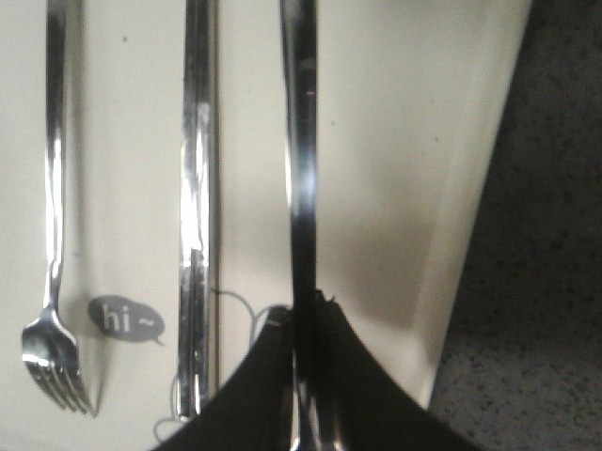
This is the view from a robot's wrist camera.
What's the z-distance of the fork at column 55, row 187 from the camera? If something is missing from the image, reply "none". 0.174 m
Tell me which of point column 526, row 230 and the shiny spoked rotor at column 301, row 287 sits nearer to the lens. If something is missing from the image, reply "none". none
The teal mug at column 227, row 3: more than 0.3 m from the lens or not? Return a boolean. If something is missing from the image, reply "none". none
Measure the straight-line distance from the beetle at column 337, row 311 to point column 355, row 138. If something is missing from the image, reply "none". none
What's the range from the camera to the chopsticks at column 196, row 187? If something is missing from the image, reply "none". 0.162 m
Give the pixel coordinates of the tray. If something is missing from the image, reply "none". column 395, row 141
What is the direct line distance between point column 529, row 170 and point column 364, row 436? 0.106 m
